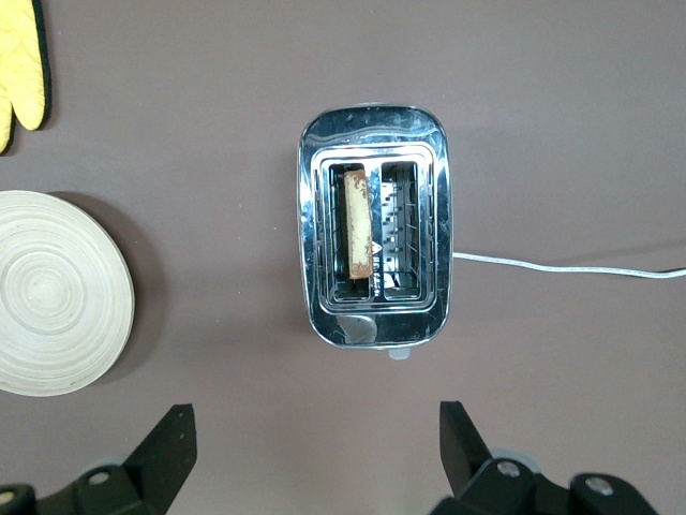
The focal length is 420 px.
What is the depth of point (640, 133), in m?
0.57
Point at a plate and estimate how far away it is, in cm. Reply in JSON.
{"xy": [65, 279], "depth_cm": 61.3}
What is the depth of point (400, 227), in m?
0.46
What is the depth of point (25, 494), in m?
0.10
